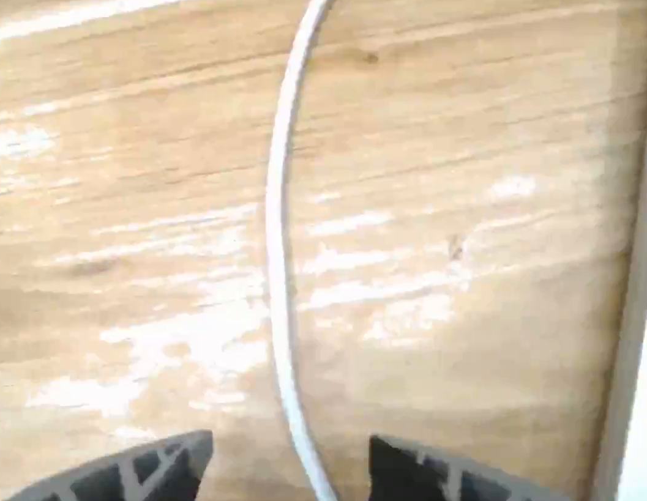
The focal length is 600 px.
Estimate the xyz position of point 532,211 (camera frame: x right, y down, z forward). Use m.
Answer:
(0.049, -0.009, 0.138)

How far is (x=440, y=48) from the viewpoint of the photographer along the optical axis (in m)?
0.149

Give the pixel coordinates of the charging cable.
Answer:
(278, 228)

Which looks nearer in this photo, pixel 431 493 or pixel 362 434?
pixel 431 493

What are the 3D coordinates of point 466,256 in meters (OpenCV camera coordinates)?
(0.033, 0.001, 0.137)

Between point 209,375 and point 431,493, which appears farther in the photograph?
point 209,375

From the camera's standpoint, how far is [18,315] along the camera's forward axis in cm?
13.7

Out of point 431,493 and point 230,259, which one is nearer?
point 431,493

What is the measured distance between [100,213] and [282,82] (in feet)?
0.182

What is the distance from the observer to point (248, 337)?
134mm

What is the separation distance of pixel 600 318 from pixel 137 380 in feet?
0.347

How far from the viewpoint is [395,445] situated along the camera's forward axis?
0.360ft

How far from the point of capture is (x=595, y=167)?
140 mm

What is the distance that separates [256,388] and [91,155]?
7.2 centimetres

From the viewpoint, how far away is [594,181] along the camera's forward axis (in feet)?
0.459

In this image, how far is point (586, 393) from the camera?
129 mm

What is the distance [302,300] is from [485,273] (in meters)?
0.042

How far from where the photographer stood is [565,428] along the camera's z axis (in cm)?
12.7
